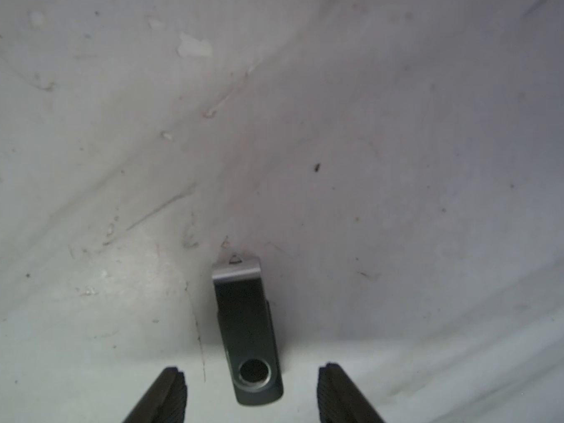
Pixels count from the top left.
Prompt: How long would the grey drive be if I held it up to a ruler in centimeters?
Response: 5.6 cm

Prompt: Give your best guess for how wide the grey drive is. [centimeters]
Response: 1.9 cm

